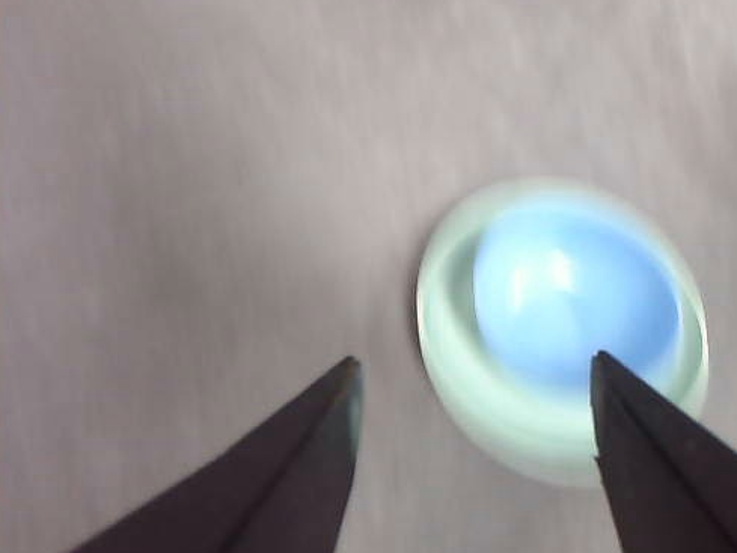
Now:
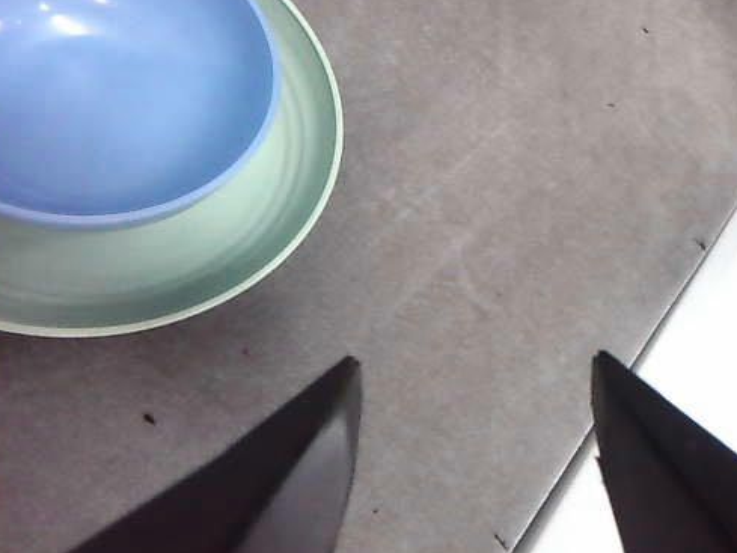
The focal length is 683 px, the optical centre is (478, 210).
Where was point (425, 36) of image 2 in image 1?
hidden
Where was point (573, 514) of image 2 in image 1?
out of view
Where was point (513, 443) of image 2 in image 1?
out of view
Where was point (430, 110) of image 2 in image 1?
hidden
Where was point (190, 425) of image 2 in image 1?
out of view
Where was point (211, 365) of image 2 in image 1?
out of view
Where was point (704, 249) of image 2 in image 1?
out of view
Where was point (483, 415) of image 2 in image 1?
out of view
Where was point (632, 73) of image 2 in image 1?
out of view
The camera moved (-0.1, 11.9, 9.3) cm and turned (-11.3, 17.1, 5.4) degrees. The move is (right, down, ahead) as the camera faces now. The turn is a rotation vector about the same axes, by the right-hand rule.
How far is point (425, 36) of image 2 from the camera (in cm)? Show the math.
Same point in image 1: hidden, so can't triangulate
Depth ≈ 39.9 cm
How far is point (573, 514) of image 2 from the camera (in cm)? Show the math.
Same point in image 1: out of view, so can't triangulate
Depth ≈ 33.0 cm
